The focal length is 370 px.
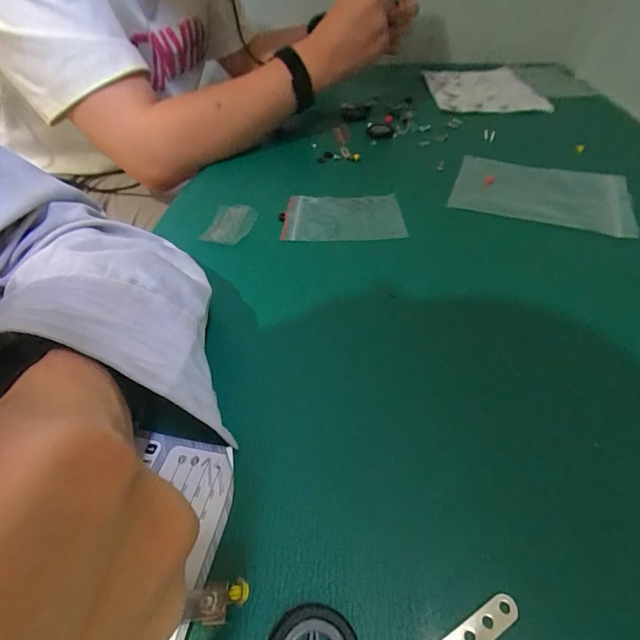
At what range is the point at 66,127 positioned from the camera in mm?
541

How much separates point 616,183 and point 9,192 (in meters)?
0.54

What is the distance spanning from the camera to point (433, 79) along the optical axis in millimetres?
678

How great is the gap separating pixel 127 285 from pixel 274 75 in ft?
1.23

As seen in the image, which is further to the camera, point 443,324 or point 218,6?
point 218,6

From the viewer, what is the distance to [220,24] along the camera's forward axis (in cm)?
58.8

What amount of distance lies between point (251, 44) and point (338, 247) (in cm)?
46.5

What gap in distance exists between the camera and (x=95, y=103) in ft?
1.31

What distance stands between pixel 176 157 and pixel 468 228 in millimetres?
323

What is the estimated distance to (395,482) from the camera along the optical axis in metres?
0.31

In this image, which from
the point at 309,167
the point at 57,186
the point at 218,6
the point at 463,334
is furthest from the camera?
the point at 218,6

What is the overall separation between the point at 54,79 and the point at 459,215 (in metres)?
0.43

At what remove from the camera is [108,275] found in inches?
7.35

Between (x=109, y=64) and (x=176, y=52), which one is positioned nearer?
(x=109, y=64)

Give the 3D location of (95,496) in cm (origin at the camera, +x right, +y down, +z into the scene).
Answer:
(-3.8, 3.0, 6.3)

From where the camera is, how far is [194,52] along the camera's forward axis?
58.0cm

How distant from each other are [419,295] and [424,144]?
0.952 ft

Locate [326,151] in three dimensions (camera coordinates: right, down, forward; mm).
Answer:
(8, -209, 463)

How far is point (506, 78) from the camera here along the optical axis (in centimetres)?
67.0

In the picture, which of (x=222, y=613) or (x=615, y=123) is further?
(x=615, y=123)

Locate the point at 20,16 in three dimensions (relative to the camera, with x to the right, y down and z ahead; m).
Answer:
(-0.283, -0.287, 0.352)

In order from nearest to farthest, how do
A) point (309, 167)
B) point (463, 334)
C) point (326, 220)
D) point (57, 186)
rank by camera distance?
point (57, 186)
point (463, 334)
point (326, 220)
point (309, 167)

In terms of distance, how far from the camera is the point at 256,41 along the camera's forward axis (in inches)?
22.93
